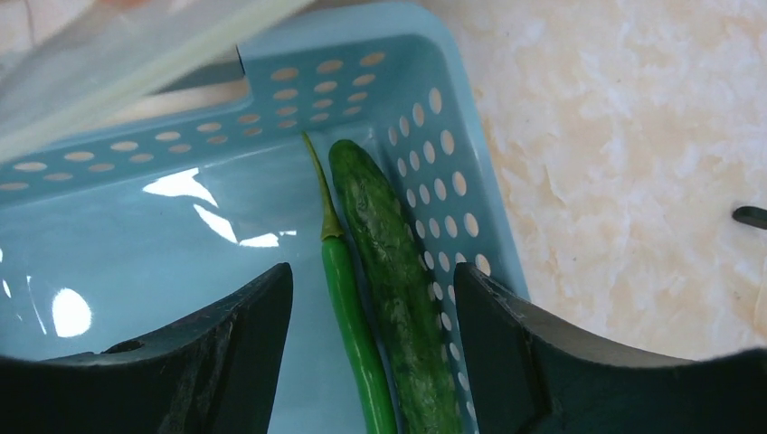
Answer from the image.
### whats the distance to the cucumber from the gripper fingers
Answer in a sentence.
I'd put it at 1.7 centimeters.

